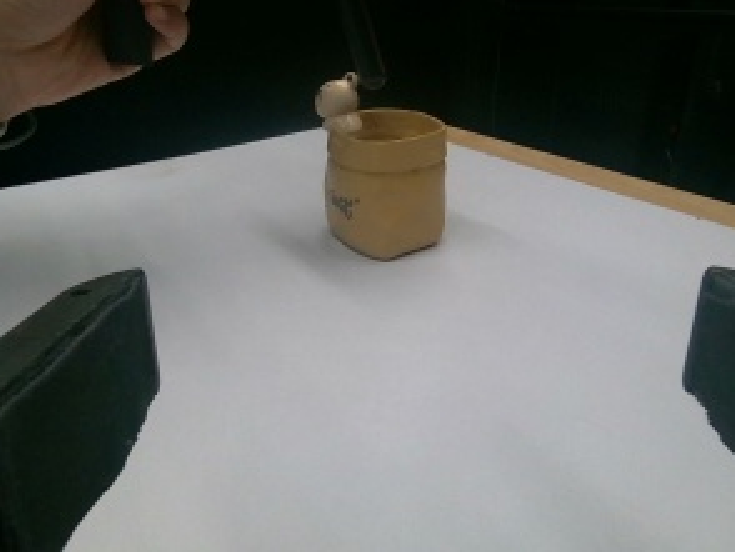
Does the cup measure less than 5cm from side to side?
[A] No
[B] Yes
[A]

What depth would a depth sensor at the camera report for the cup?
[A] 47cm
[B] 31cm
[B]

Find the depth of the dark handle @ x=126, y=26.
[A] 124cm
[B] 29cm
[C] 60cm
[B]

